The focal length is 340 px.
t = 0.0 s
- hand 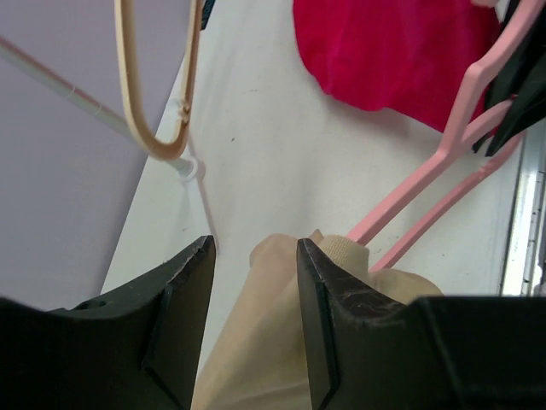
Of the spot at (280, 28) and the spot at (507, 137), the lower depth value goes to the spot at (507, 137).
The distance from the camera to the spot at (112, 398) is six centimetres.
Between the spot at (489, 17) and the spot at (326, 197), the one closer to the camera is the spot at (489, 17).
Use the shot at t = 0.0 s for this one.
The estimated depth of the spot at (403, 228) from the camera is fifty centimetres.
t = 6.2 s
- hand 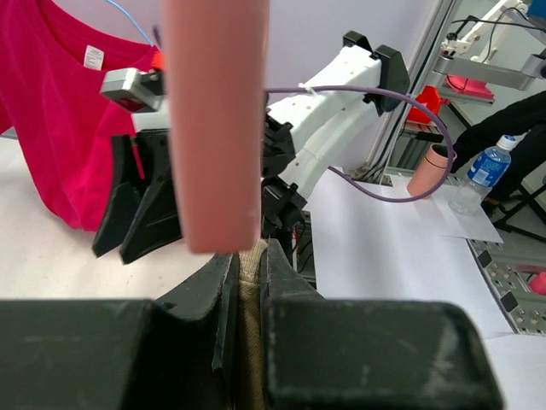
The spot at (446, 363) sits three centimetres from the camera.
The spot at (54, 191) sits fifty-nine centimetres from the camera.
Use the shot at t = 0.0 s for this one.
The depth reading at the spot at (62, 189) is sixty-three centimetres.
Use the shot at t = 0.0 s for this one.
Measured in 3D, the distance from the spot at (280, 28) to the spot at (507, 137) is fifty-seven centimetres.
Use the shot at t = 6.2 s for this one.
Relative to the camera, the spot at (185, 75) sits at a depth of nine centimetres.
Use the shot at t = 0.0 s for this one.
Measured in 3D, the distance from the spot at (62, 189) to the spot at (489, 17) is sixty-nine centimetres.
